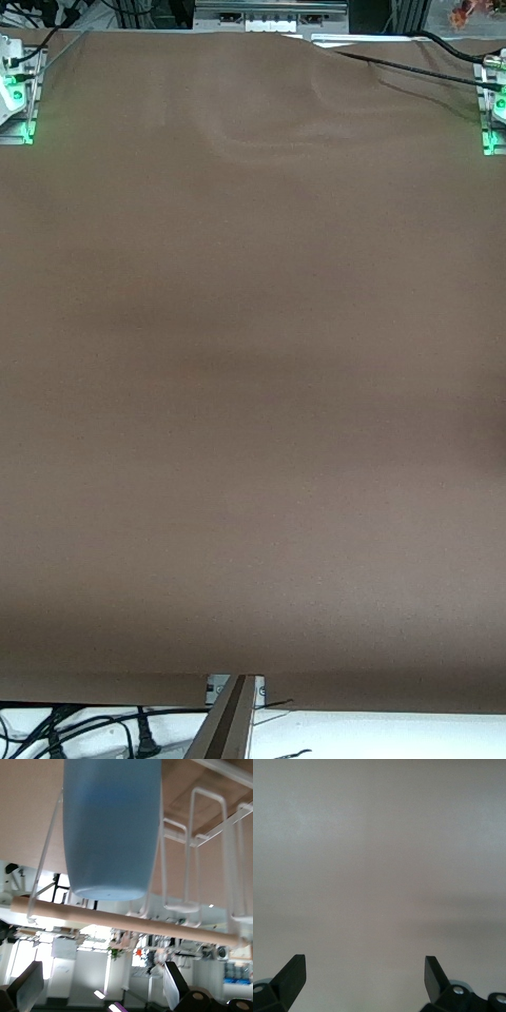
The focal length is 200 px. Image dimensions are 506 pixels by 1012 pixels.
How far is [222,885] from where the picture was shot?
1.813 feet

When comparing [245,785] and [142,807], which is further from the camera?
[245,785]

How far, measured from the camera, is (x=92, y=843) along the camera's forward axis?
0.437ft

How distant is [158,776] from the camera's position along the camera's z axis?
6.16 inches

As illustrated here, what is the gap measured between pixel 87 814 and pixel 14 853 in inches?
16.24

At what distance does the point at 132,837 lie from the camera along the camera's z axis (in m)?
0.135

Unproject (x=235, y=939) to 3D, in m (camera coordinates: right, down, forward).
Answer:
(0.123, 0.061, 0.234)

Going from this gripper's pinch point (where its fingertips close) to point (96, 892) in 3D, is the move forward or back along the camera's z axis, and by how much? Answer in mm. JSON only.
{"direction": "back", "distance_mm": 26}

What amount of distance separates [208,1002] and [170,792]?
0.769ft

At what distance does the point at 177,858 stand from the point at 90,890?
32.5 cm

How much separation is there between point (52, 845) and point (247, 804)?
0.343 meters

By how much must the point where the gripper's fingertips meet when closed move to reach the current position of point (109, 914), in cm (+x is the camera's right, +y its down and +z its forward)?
(0.2, -3.7, 2.6)

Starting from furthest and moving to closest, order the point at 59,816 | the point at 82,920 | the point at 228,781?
1. the point at 59,816
2. the point at 228,781
3. the point at 82,920

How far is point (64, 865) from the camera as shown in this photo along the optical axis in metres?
0.516

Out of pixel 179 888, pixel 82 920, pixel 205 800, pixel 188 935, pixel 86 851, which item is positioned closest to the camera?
pixel 86 851

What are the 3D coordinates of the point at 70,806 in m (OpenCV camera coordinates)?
(-0.040, -0.056, 0.143)

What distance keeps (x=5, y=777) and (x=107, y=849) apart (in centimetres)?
22.0

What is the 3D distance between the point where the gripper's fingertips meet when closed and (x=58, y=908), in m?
0.060

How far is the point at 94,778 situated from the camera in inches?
5.35

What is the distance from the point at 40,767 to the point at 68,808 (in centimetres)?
13.7

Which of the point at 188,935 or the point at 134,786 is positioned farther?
the point at 188,935

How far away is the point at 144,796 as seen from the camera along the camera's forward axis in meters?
0.141

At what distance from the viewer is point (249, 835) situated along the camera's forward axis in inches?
12.96

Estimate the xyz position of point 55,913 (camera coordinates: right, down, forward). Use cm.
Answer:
(-6.0, 2.4, 16.9)

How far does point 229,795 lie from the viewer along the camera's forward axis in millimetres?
255

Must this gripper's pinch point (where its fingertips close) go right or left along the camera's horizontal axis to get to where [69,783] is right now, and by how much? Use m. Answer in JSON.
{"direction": "left", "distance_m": 0.023}

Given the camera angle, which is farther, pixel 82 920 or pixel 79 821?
pixel 82 920
